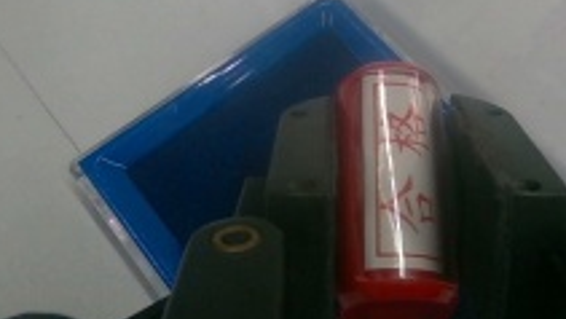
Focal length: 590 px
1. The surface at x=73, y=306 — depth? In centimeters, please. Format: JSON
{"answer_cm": 15.3}
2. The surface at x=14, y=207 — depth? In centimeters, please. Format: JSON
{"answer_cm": 16.3}
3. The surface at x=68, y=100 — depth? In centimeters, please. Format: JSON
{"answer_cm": 17.4}
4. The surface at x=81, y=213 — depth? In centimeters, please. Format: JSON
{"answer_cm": 16.2}
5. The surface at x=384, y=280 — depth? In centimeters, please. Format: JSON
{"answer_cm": 8.4}
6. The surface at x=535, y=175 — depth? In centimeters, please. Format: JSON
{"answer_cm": 7.4}
